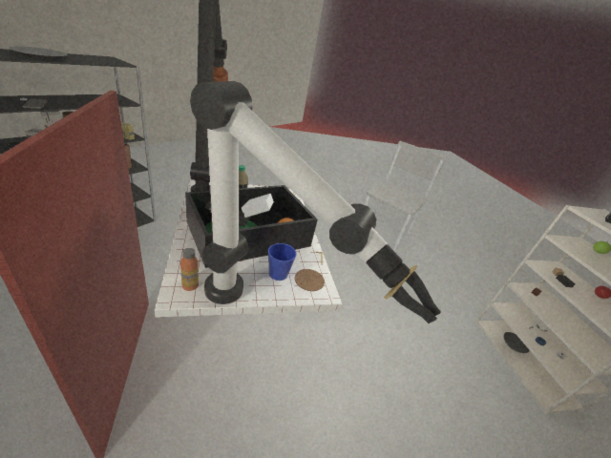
**distance camera the cup at 277,266
Round it. Say it as you would aloud.**
eighty-six centimetres

**Give the 3D distance separating the spot at pixel 250,209 and the box at 258,205. Round it. Say it as you would aloud.**
three centimetres

**What is the depth value of the bottle at 189,270? Round it. Say it as you would aloud.**
seventy-six centimetres

**Is it the spot at pixel 216,73 or the coaster at 309,280 that's farther from the camera?**
the spot at pixel 216,73

**How much distance separates the camera from the spot at pixel 403,243? Round it. Say it as you would aloud.**
two hundred eighty centimetres

**distance from camera to the box at 258,205? Round it. Say it as you would aloud.**
ninety-three centimetres

**which one closer to camera, the spot at pixel 250,209 or the spot at pixel 323,228?**
the spot at pixel 250,209

